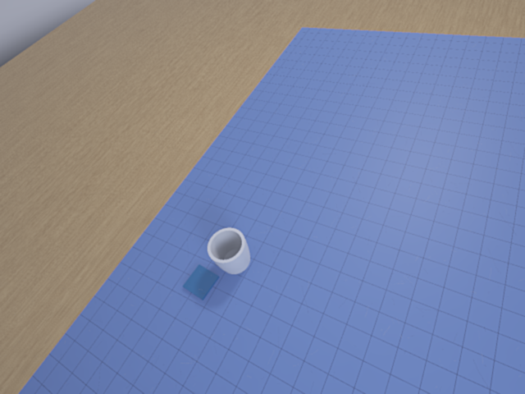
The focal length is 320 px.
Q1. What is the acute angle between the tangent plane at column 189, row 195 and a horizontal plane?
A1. 0°

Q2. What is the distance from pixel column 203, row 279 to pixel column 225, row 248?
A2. 0.07m

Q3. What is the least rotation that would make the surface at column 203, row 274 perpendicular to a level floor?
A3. 90°

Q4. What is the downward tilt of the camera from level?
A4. 52°

